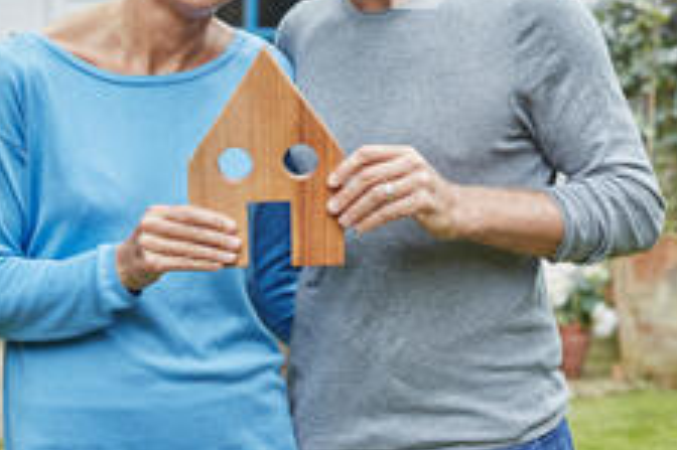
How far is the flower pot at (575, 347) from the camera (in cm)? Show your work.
Edges: (574, 321), (579, 379)
True size ≈ 19.2 cm
Apparent size = √((579 - 574)² + (379 - 321)²) = 58 px
Focal length ≈ 1860 px
Distance = focal length · true size / apparent size = 1860 · 19.2 / 58 = 615.7 cm
